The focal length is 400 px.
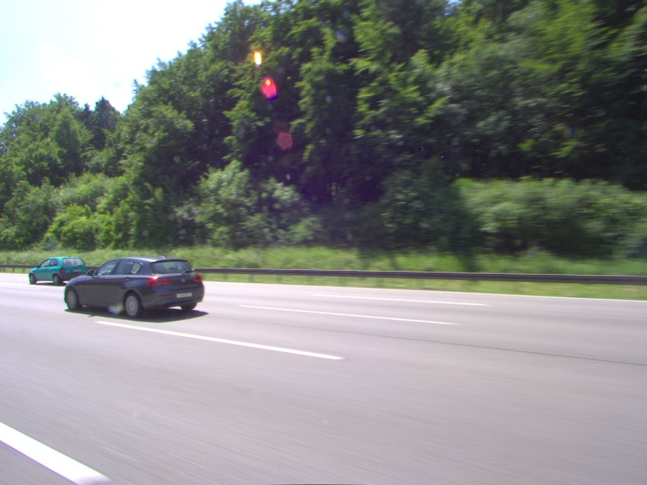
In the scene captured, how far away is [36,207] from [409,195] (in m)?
47.7

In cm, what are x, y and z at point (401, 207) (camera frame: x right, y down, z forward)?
(475, -203, 2439)

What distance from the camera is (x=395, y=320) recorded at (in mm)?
9049

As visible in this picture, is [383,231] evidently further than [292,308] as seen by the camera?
Yes

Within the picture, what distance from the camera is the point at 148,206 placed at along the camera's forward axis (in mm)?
35744

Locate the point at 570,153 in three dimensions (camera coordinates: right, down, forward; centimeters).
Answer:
(1479, -510, 2423)

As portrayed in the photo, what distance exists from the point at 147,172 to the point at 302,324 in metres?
35.9

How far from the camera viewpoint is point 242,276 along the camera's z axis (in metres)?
26.4

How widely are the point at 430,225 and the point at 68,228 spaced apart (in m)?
40.0

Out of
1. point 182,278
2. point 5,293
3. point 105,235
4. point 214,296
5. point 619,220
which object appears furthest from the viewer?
point 105,235

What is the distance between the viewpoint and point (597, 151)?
1047 inches

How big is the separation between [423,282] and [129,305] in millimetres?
14662

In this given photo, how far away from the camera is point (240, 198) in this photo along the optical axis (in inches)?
1256

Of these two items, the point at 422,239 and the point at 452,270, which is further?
the point at 422,239

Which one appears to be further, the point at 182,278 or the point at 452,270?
the point at 452,270

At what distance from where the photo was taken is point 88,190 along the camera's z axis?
5185 centimetres

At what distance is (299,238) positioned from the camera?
2776 centimetres

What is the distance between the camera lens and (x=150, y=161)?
3894cm

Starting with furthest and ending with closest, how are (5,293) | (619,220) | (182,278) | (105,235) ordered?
(105,235) > (619,220) > (5,293) > (182,278)

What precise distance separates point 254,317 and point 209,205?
86.7 ft

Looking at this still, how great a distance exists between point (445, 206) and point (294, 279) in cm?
977

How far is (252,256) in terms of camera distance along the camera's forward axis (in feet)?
91.0

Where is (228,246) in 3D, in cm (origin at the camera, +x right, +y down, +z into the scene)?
(-745, 32, 3089)
